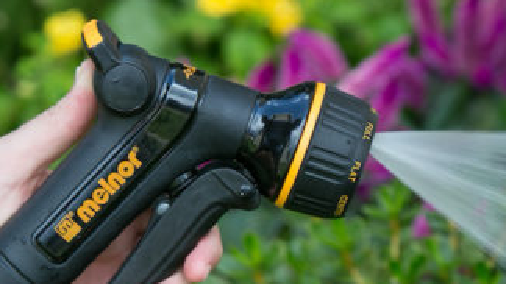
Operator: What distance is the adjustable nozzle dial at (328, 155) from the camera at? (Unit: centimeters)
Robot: Approximately 79.3 centimeters.
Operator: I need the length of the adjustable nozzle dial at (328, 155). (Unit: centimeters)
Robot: Roughly 5.7 centimeters.
